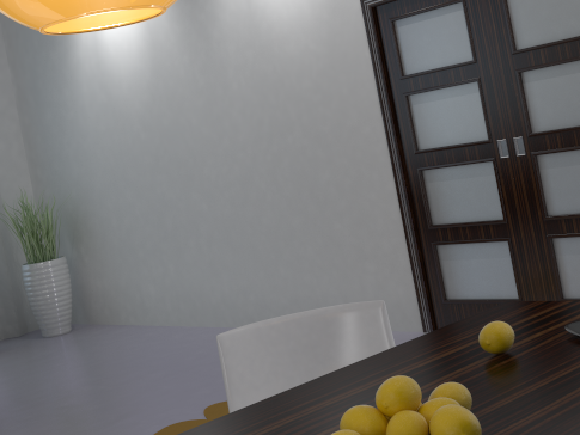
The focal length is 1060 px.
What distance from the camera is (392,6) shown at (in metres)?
6.17

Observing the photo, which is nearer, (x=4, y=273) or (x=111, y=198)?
(x=111, y=198)

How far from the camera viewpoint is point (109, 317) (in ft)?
30.3

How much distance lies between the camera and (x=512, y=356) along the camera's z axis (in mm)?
2248

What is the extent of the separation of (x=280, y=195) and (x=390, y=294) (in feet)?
3.63

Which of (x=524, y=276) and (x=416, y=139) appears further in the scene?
(x=416, y=139)

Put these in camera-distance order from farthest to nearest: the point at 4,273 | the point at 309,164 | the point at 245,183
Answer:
the point at 4,273 → the point at 245,183 → the point at 309,164

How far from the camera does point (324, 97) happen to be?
6719mm

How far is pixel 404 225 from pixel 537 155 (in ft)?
3.45

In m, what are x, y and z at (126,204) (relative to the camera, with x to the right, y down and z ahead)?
(-1.34, -0.11, 8.70)

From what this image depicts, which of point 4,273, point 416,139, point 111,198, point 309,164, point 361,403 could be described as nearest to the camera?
point 361,403

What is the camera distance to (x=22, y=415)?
20.8ft

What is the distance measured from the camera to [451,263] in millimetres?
6255

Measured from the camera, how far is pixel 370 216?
261 inches

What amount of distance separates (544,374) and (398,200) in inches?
172

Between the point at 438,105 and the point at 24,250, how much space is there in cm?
446

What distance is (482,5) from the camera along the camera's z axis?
5.69 m

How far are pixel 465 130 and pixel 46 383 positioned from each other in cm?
330

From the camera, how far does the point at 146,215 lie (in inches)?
335

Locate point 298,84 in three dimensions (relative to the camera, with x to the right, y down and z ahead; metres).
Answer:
(0.05, -0.87, 6.88)

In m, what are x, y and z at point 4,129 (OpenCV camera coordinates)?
(-2.63, -0.81, 9.70)

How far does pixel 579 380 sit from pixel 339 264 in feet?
16.3

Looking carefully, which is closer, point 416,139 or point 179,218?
point 416,139
